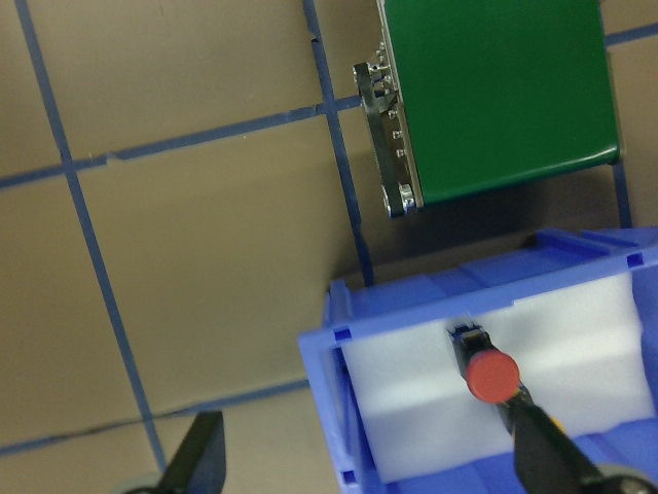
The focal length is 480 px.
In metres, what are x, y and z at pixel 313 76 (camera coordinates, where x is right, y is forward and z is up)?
(-0.019, 0.410, 0.144)

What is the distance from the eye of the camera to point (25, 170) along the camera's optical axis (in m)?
0.42

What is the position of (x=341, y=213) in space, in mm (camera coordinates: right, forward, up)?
(6, 425, 27)

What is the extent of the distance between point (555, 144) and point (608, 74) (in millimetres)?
61

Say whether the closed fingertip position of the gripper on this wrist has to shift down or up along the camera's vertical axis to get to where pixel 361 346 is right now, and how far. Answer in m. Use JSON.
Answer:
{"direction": "down", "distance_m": 0.031}

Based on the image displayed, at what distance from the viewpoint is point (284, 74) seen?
41.0 centimetres

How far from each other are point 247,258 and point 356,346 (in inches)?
4.94

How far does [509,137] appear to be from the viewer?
0.34 m

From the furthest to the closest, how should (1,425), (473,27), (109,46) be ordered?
(1,425) → (109,46) → (473,27)

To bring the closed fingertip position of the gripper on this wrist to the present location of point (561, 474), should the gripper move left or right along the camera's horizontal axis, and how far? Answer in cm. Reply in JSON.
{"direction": "right", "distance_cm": 4.4}

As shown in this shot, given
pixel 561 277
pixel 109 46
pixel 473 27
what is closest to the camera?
pixel 561 277

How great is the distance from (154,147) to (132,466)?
0.30 metres

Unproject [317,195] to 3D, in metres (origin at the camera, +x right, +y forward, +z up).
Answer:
(-0.016, 0.423, 0.044)

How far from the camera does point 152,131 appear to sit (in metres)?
0.42

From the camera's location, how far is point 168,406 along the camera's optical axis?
450 mm

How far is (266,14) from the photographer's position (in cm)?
40.3

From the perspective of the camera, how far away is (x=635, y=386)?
1.398ft

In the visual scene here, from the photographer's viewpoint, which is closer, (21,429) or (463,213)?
(463,213)

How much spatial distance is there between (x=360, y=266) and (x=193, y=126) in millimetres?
192

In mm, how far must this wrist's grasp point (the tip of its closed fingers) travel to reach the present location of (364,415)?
287

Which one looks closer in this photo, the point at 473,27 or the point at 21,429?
the point at 473,27

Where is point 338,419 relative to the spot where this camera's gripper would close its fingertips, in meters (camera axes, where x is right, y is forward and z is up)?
(-0.008, 0.161, -0.058)

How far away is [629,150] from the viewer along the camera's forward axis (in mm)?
417

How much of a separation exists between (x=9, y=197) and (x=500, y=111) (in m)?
0.42

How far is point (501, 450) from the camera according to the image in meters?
0.43

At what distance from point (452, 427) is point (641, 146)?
301 millimetres
